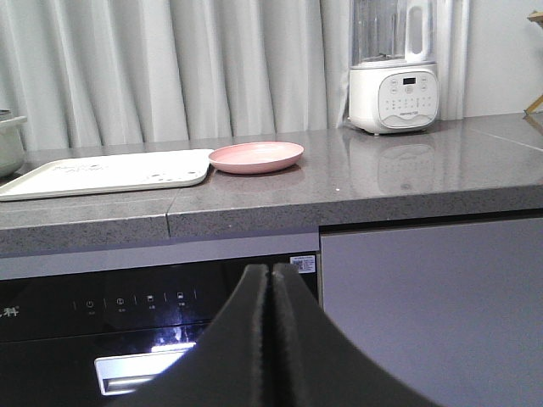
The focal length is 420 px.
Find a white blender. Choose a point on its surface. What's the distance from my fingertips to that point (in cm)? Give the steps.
Where the fingertips would meet: pixel (270, 295), depth ≈ 12.0 cm
White blender: pixel (393, 75), depth ≈ 99.3 cm
Forward = object depth - fingertip depth = 99.3 - 12.0 = 87.3 cm
Right of the fingertips ≈ 29.0 cm
Down from the fingertips ≈ -30.2 cm
Straight-line distance = sqrt(forward^2 + right^2 + down^2) = sqrt(87.3^2 + 29.0^2 + (-30.2)^2) = 96.8 cm
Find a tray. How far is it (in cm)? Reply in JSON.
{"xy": [106, 170], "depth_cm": 89.2}
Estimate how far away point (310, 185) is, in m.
0.704
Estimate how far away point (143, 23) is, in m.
1.134
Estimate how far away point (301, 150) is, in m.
0.852
